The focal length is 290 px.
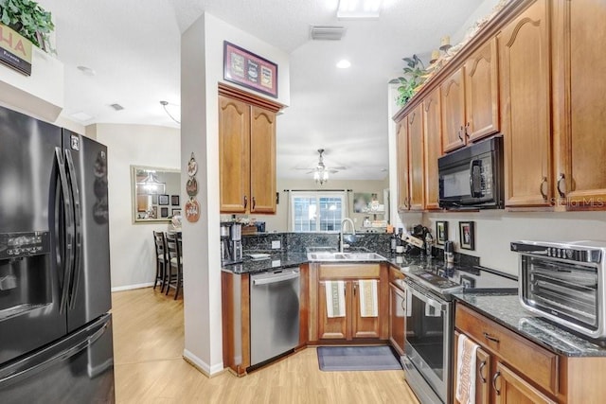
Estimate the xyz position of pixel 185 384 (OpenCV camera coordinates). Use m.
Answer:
(-0.93, 1.44, 2.30)

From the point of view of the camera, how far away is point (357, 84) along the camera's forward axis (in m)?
3.62

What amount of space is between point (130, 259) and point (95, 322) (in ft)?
12.7

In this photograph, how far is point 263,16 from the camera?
2.41 meters

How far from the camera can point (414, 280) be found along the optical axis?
220cm

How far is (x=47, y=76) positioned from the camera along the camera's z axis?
5.34 feet

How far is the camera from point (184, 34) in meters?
2.61

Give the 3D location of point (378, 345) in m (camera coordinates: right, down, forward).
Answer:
(0.76, 1.44, 2.93)

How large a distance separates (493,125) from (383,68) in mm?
1837

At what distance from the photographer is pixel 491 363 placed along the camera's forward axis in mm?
1384

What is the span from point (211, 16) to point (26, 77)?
143cm

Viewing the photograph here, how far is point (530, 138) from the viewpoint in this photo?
57.6 inches

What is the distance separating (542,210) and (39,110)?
9.23 ft

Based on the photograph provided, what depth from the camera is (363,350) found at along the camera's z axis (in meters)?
2.85

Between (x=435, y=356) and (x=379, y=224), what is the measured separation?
215 centimetres

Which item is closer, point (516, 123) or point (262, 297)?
point (516, 123)

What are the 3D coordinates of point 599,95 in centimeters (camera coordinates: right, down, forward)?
(115, -42, 113)

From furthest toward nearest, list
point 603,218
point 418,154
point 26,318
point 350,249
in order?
1. point 350,249
2. point 418,154
3. point 603,218
4. point 26,318

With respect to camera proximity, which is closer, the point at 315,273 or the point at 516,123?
the point at 516,123

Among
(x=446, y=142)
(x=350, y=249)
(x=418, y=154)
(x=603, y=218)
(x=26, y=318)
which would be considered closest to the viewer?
(x=26, y=318)

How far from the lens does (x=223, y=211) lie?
8.34ft

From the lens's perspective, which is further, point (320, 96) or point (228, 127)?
point (320, 96)

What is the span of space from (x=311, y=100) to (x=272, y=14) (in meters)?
1.81
